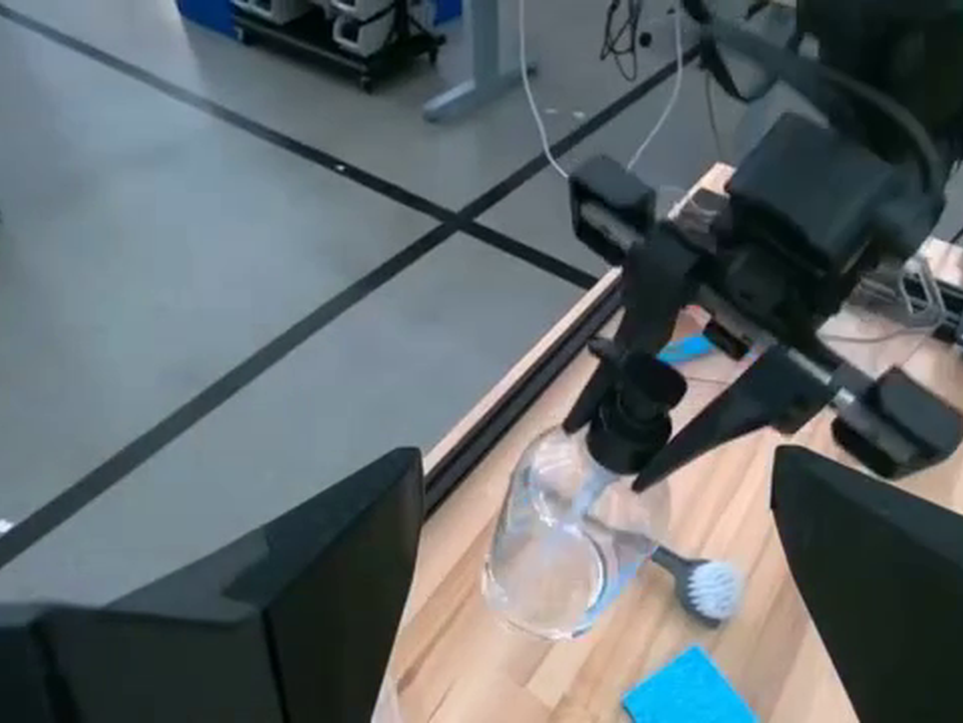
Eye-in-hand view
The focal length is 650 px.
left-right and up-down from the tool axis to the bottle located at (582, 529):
6 mm to the right and 106 mm down
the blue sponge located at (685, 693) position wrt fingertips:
78 mm to the right, 281 mm down and 220 mm forward
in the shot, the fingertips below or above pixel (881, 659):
above
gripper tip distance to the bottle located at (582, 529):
178 mm
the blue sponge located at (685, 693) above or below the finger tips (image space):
below
